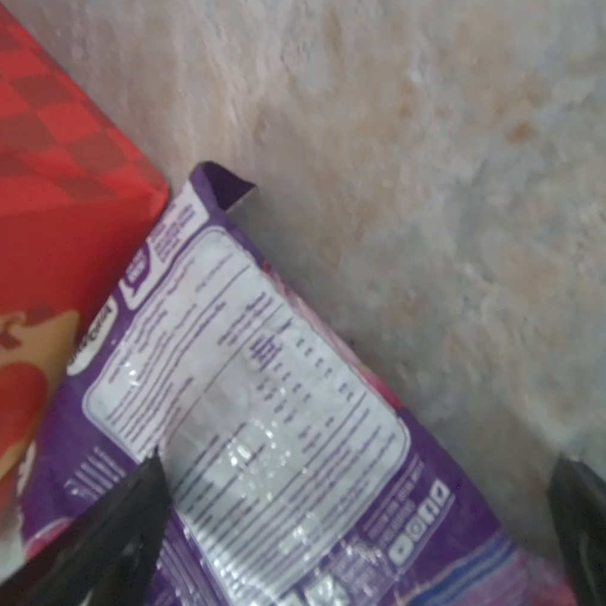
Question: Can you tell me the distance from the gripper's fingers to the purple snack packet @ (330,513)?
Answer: Around 1.5 cm, I'd say.

